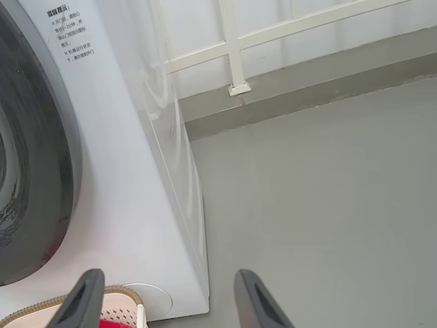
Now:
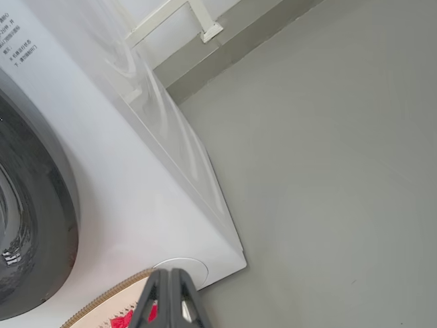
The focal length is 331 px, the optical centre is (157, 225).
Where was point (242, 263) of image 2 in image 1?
[205, 308]
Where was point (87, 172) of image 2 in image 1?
[94, 176]
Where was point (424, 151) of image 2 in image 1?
[394, 259]
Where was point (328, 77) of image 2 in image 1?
[329, 165]
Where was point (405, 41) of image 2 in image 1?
[404, 157]
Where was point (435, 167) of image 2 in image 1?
[400, 277]
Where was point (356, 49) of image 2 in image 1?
[360, 149]
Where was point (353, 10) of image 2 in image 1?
[368, 114]
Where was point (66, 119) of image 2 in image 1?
[94, 123]
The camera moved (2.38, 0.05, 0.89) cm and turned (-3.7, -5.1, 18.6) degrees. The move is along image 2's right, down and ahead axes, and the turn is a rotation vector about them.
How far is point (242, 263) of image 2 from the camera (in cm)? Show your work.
Same point in image 1: (205, 308)
Lens distortion: small
Without the rotation = (205, 308) rotated by (3.7, 5.1, -18.6) degrees = (255, 263)
Shift in x = 255 - 242 = 13 px
Pixels from centre = 255 - 157 = 98 px
Depth = (focal length * move right - pixels from centre * move ahead) / shift = (331 * 2.38 - 98 * 0.89) / 13 = (787.78 - 87.22) / 13 = 700.56 / 13 = 53.9 cm
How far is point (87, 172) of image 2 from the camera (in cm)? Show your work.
Same point in image 1: (94, 176)
Lens distortion: small
Without the rotation = (94, 176) rotated by (3.7, 5.1, -18.6) degrees = (108, 173)
Shift in x = 108 - 87 = 21 px
Pixels from centre = 108 - 157 = -49 px
Depth = (focal length * move right - pixels from centre * move ahead) / shift = (331 * 2.38 - (-49) * 0.89) / 21 = (787.78 - (-43.61)) / 21 = 831.39 / 21 = 39.6 cm
